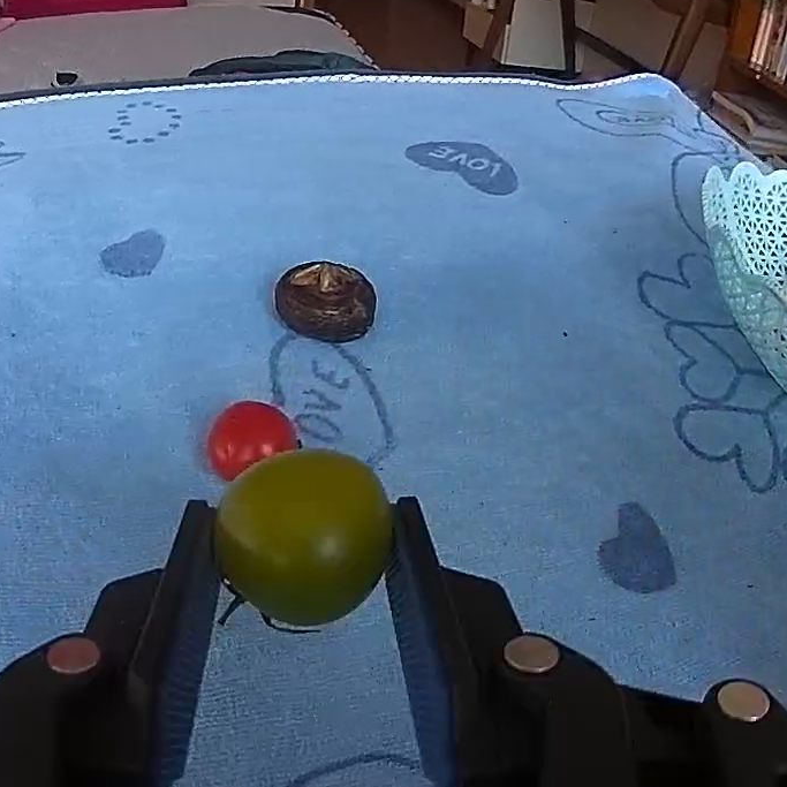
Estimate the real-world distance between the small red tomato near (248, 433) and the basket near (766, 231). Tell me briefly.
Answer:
Close to 32.5 centimeters.
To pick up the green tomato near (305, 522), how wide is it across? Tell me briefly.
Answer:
2.9 centimeters or so.
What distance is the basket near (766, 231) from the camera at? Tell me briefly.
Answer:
About 34.5 centimeters from the camera.
